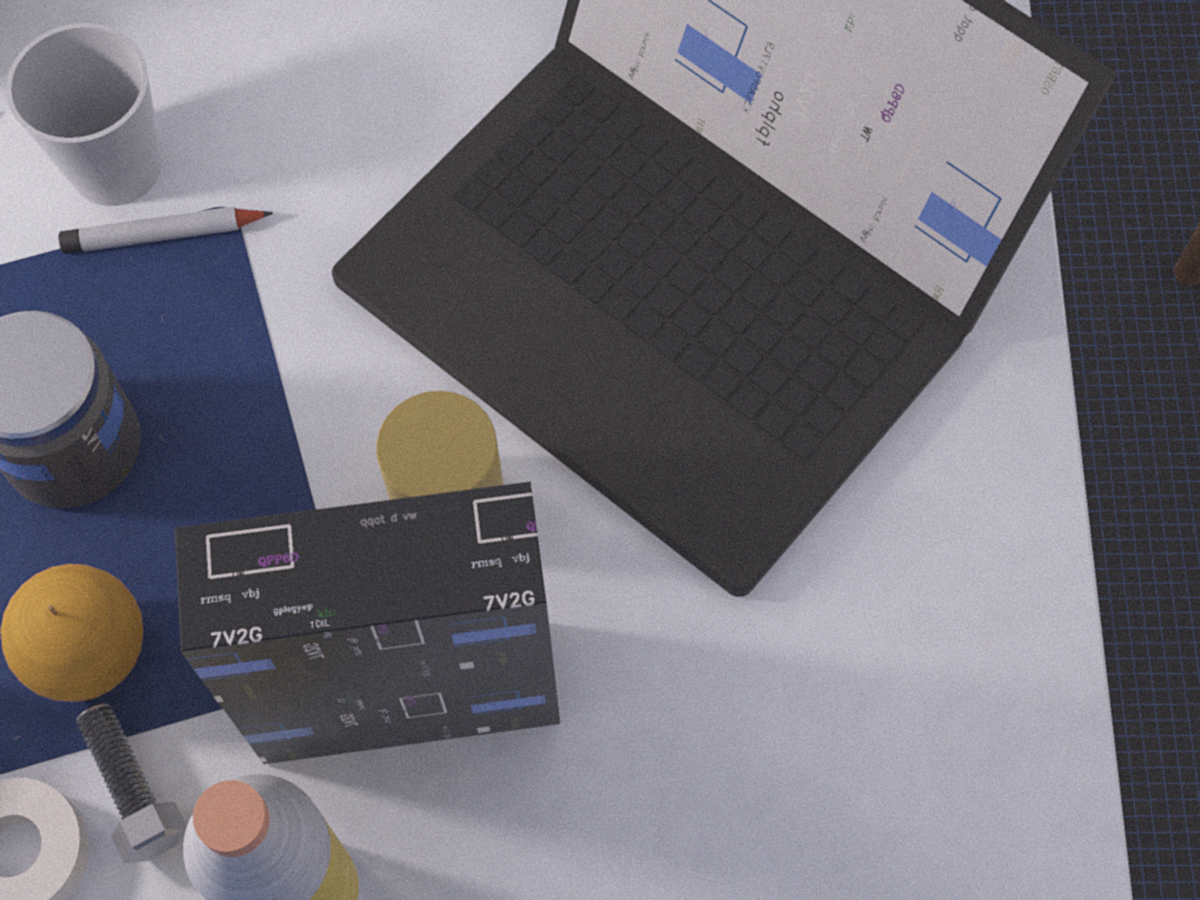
Input: Next: the cup located at [86, 101] or the jar located at [61, 413], which is closer to the camera?
(a) the cup (b) the jar
Output: (b)
Input: hey which is further back, the surface at [1091, 496] or the bolt located at [129, 790]
(a) the surface at [1091, 496] (b) the bolt located at [129, 790]
Output: (a)
Input: Tell me the distance from the viewpoint to the marker located at [157, 229].
(a) 1.108 meters (b) 0.665 meters
Output: (a)
Input: What's the distance from my viewpoint to the surface at [94, 400]?
(a) 0.989 meters (b) 2.045 meters
Output: (a)
Input: From where this photo was taken, how far away is the surface at [458, 241]?
(a) 1.105 meters (b) 2.233 meters (c) 0.271 meters (d) 0.547 meters
Output: (a)
